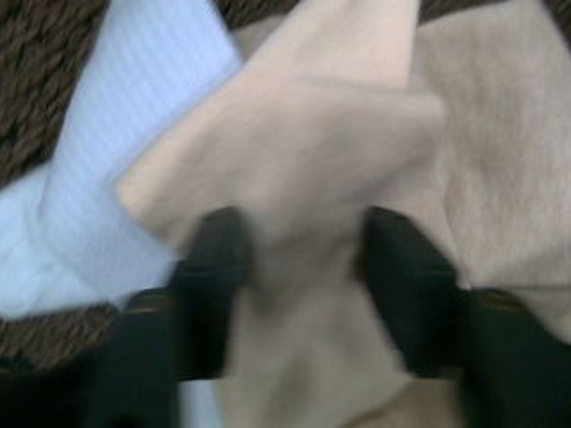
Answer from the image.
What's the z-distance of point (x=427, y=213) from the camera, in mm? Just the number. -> 97
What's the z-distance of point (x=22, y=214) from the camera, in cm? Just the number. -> 10.6
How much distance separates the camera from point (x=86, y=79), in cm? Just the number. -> 9.4
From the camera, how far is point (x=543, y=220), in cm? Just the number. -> 11.5
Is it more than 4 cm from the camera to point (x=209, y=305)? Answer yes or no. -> yes
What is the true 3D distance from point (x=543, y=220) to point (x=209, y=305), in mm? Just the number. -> 101
